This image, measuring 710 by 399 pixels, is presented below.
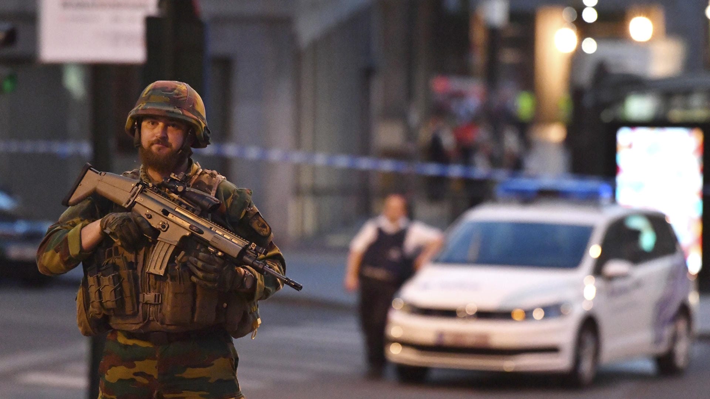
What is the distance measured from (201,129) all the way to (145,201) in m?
0.31

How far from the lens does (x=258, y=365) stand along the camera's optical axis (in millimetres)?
12734

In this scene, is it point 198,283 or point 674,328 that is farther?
point 674,328

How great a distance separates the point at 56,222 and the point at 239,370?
24.2 feet

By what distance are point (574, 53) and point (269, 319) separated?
56.5 ft

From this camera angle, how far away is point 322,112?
93.3 feet

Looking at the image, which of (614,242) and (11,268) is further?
(11,268)

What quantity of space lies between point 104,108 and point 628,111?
47.4 ft

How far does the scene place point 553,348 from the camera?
11.6m

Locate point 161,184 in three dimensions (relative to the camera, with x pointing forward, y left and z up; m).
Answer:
(4.86, 0.65, 0.05)

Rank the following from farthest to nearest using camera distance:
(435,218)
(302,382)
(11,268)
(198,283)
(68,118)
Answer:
1. (435,218)
2. (68,118)
3. (11,268)
4. (302,382)
5. (198,283)

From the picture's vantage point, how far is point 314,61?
28.0 meters

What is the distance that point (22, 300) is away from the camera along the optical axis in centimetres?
1767

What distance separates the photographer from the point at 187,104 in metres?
4.88

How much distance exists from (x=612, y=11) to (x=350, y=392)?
134 ft

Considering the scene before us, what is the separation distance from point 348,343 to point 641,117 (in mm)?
8243

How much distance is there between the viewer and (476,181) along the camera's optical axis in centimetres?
2947

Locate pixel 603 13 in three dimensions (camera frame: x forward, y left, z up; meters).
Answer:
(51.25, -8.84, 6.64)

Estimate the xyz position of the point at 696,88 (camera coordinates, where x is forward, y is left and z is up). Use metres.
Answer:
(20.70, -4.91, 1.59)

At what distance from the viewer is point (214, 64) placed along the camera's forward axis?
2525 centimetres

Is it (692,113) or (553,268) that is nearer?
(553,268)

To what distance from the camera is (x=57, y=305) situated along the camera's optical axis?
17.2m

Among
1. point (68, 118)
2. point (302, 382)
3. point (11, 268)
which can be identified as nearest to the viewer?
point (302, 382)
